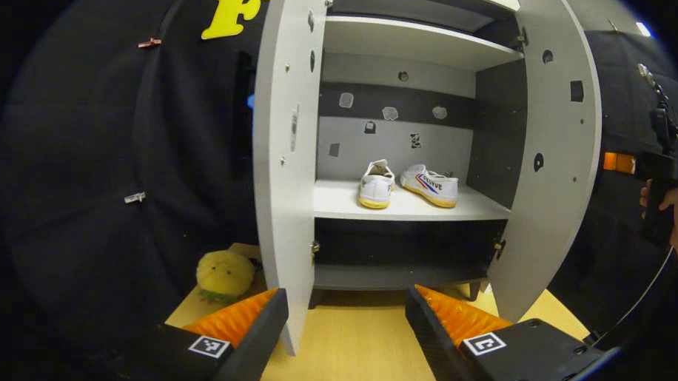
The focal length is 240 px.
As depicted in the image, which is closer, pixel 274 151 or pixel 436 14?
pixel 274 151

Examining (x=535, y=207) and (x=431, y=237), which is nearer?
(x=535, y=207)

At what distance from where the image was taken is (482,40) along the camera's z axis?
35.8 centimetres

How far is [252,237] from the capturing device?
88.4cm

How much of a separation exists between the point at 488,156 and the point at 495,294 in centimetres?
41.9

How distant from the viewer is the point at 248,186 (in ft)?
2.662

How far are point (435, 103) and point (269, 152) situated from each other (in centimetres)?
63.2

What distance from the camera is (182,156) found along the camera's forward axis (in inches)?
29.43

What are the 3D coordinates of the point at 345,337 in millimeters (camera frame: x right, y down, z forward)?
(13, 384, 443)

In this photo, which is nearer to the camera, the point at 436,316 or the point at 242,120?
the point at 436,316

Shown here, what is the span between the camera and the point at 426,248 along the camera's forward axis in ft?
2.055

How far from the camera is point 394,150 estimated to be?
684 millimetres

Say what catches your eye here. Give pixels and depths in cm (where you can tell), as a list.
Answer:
- wooden tabletop (351, 370)
- small white shoe cabinet (417, 29): 37.4 cm
- yellow plush toy (223, 275): 55.3 cm

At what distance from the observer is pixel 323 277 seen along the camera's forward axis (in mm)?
508

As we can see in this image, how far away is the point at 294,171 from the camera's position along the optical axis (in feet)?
0.896

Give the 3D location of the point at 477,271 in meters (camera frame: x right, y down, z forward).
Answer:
(0.354, 0.241, 0.504)

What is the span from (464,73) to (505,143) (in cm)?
31.6

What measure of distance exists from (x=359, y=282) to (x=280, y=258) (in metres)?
0.321
